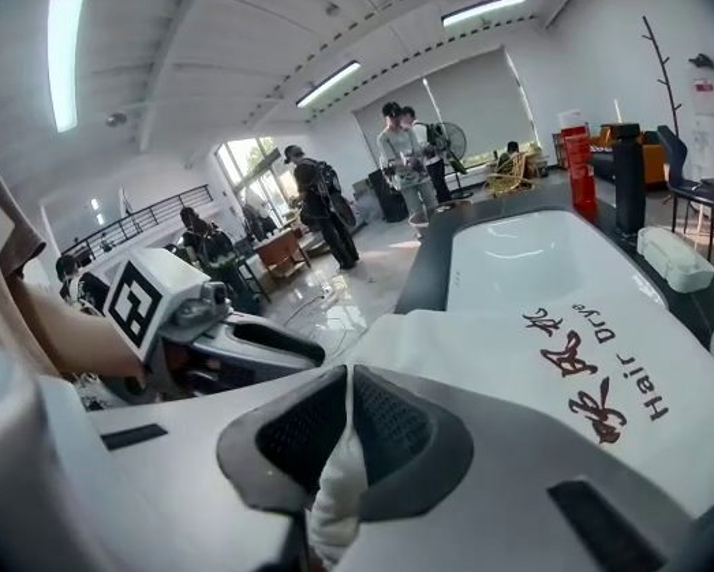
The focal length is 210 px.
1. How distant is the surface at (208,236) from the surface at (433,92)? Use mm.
About 4677 mm, straight-line.
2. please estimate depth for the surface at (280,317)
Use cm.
The camera is 240.8 cm from the surface at (280,317).
